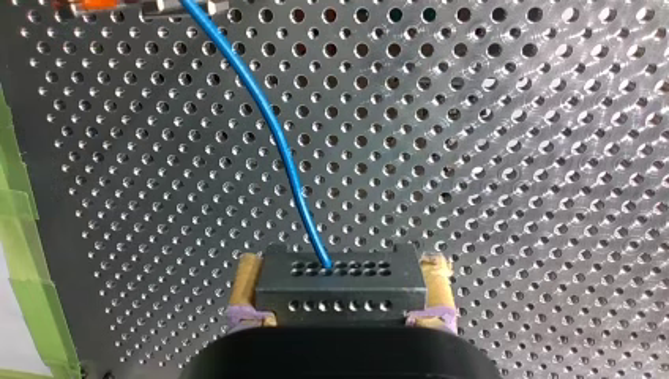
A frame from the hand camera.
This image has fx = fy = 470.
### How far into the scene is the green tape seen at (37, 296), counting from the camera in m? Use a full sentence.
From where the picture was taken, the green tape seen at (37, 296) is about 0.437 m away.

